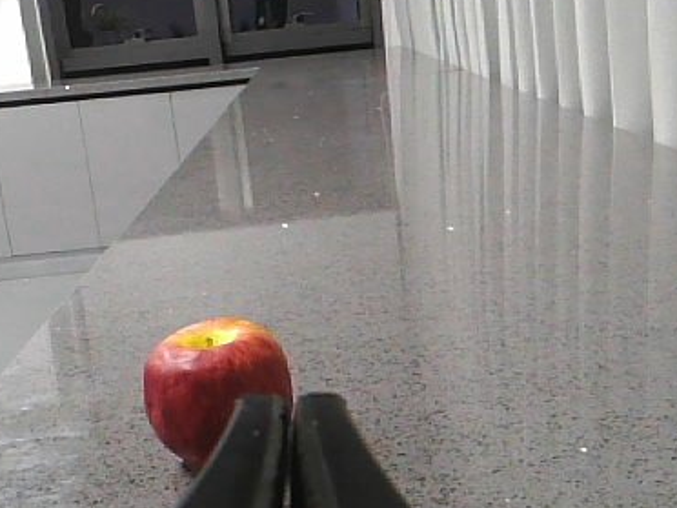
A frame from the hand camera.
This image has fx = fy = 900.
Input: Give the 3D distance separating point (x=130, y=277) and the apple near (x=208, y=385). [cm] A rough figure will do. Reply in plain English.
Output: Roughly 41 cm in a straight line.
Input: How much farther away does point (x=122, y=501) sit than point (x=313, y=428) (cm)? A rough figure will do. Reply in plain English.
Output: 30 cm farther.
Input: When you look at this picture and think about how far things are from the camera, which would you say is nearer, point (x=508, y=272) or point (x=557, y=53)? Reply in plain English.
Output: The closer one is point (x=508, y=272).
